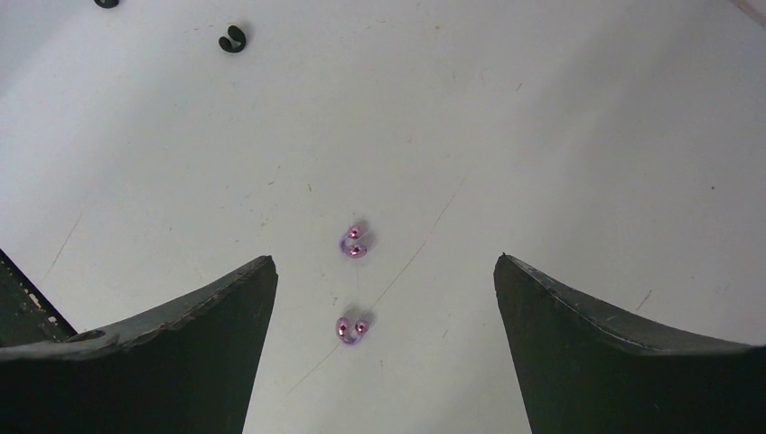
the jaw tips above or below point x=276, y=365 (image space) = above
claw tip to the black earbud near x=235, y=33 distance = 35 centimeters
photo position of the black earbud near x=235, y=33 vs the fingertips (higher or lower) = higher
